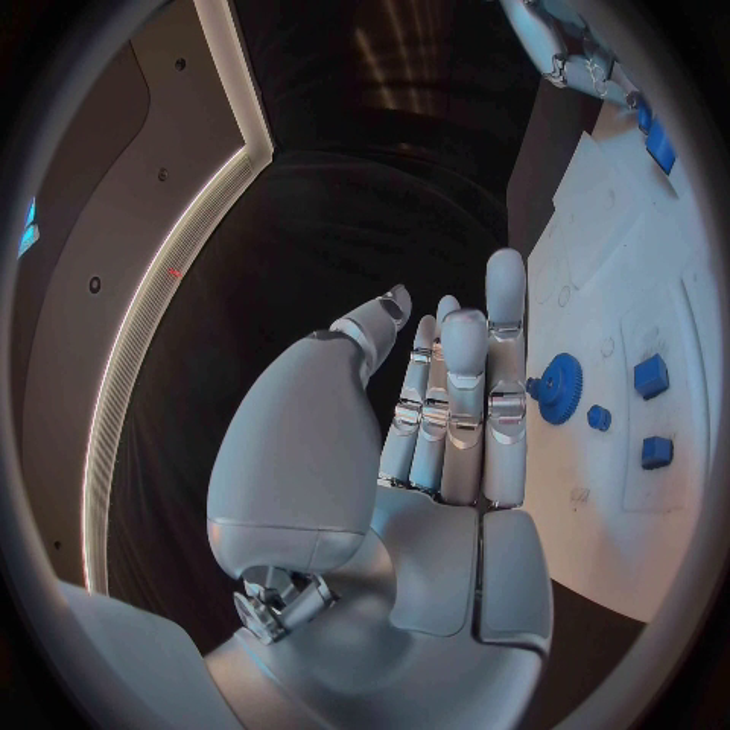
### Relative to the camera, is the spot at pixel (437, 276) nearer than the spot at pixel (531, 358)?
No.

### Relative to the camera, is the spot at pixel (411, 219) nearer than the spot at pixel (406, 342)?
No.

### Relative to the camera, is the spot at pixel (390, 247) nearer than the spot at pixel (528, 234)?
No.

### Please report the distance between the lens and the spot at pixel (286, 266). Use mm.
754 mm.

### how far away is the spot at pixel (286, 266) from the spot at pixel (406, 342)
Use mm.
532 mm.

